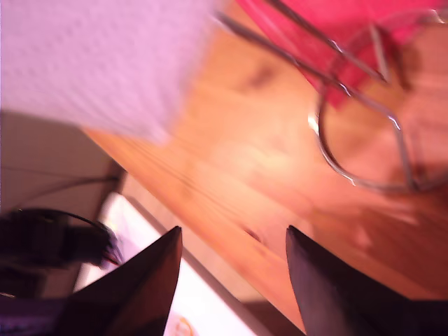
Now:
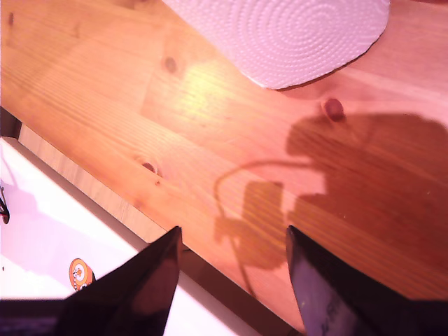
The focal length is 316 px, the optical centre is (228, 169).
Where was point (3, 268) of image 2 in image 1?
hidden
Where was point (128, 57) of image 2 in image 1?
[238, 135]
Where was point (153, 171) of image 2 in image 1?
[259, 240]
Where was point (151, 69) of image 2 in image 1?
[258, 146]
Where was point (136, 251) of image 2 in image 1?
[239, 318]
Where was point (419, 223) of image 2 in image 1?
out of view
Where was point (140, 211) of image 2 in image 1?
[243, 278]
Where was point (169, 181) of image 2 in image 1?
[273, 251]
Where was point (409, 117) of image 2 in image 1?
out of view
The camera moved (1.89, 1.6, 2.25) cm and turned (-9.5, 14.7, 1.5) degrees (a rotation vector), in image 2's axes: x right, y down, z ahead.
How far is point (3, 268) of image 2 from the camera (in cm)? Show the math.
Same point in image 1: hidden, so can't triangulate
Depth ≈ 45.2 cm
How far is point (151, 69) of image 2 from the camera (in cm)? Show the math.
Same point in image 1: (258, 146)
Lens distortion: small
Without the rotation = (258, 146) rotated by (9.5, -14.7, -1.5) degrees = (175, 92)
Disparity in x = 175 - 151 = 24 px
Pixels from centre = 175 - 228 = -53 px
Depth = (focal length · move right - pixels from centre · move ahead) / disparity = (316 · 1.89 - (-53) · 2.25) / 24 = (597.24 - (-119.25)) / 24 = 716.49 / 24 = 29.9 cm
